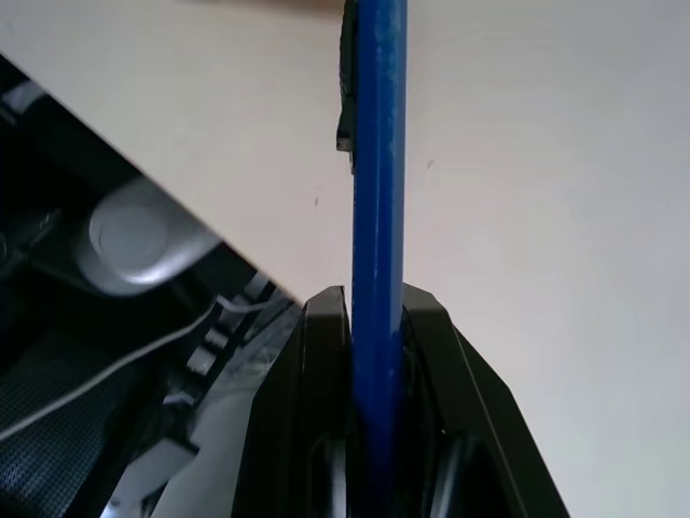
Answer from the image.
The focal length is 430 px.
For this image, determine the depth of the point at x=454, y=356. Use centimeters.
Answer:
6.8 cm
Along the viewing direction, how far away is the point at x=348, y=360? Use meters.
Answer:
0.069 m
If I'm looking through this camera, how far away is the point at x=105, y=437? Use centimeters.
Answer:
48.3 cm
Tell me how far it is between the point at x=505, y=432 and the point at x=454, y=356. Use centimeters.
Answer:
1.3 cm
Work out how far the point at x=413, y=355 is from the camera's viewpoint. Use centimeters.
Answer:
6.9 cm
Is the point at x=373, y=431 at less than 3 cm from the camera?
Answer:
no
